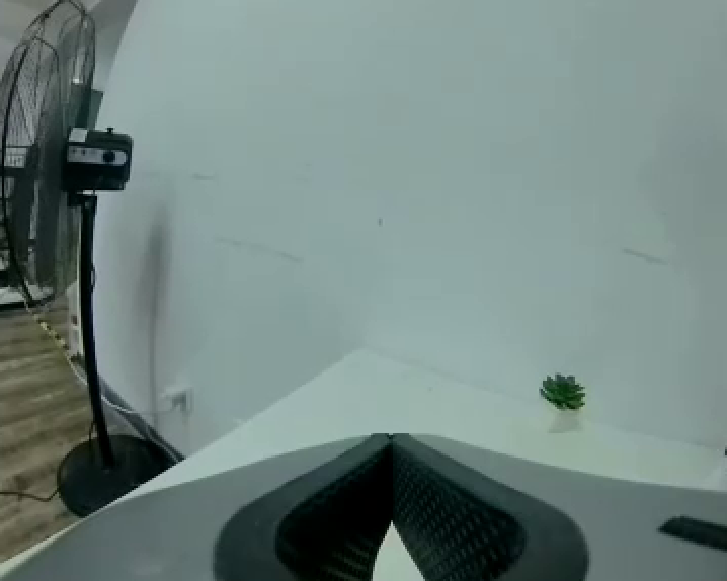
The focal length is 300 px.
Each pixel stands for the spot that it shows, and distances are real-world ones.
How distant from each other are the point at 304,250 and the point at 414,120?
0.343 metres

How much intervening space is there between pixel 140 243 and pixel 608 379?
4.320ft

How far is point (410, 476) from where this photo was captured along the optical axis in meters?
0.091

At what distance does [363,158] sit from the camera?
575 millimetres

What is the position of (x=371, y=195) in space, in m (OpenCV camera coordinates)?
(0.015, -0.185, 0.575)

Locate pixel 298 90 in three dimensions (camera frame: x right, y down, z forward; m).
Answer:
(-0.153, -0.459, 0.623)

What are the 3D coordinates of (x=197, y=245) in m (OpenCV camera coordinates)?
(-0.460, -0.122, 0.791)

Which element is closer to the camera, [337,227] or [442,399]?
[442,399]

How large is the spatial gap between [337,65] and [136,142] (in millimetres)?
837

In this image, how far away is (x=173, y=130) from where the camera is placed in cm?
81.7

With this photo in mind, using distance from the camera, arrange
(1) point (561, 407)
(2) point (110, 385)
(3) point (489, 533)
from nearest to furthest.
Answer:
(3) point (489, 533), (1) point (561, 407), (2) point (110, 385)

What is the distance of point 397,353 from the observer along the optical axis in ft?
1.901

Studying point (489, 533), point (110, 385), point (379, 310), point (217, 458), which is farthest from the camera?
point (110, 385)

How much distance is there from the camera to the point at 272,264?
0.687m

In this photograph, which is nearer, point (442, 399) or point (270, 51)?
point (442, 399)

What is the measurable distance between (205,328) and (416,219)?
64.3 centimetres

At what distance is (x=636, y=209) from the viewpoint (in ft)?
1.268

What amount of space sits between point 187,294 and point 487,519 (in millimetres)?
939

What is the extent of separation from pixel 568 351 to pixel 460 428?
24.2 cm

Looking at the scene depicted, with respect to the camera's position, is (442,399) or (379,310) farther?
(379,310)

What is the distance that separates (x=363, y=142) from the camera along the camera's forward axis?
57.2 cm

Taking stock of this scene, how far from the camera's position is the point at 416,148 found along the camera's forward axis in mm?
531

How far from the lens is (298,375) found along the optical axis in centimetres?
68.5
